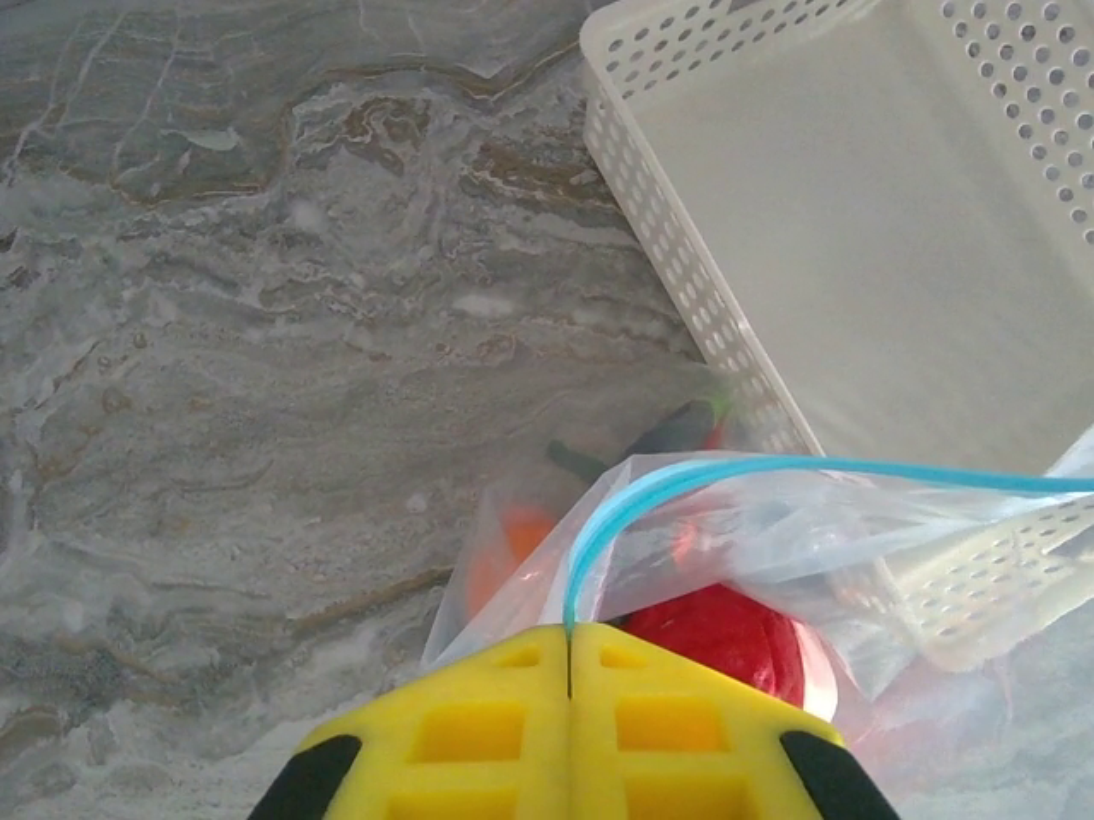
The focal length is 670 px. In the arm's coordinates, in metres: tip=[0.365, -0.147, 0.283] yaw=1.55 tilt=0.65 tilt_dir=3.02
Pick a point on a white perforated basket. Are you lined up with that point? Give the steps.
White perforated basket: at (852, 180)
Spot straight below the gripper: (527, 576)
Error right in the image ~ 0.192 m
Error up in the image ~ 0.231 m
Image right, in the arm's axes = (cos(yaw), sin(yaw)) = (cos(1.55), sin(1.55)) = (0.021, 1.000)
Image up, in the arm's axes = (-sin(yaw), cos(yaw)) = (-1.000, 0.021)
Move = error right * image right + error up * image up = 0.192 * (0.021, 1.000) + 0.231 * (-1.000, 0.021) = (-0.227, 0.197) m
New position = tip + move = (0.365, -0.147) + (-0.227, 0.197) = (0.138, 0.050) m
Length of the move = sqrt((-0.227)**2 + 0.197**2) = 0.301 m
Lined up (within 0.02 m)? 0.301 >= 0.02, so no
